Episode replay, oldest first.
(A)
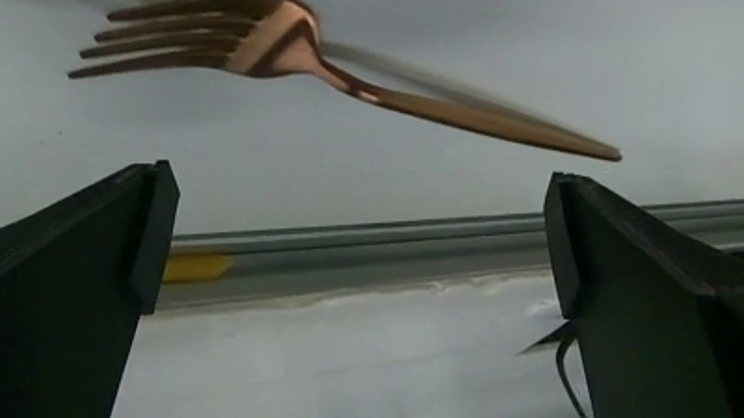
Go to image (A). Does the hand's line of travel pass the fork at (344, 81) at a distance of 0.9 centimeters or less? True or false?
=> false
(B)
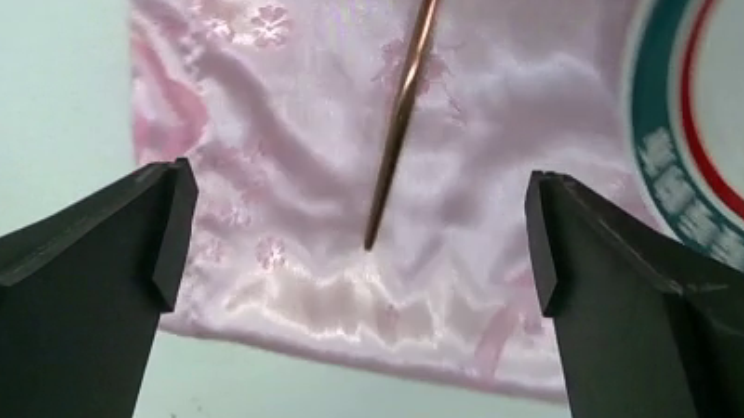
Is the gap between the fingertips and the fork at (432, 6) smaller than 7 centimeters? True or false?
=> false
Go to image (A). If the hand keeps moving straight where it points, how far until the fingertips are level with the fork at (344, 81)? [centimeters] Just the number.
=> 4.7
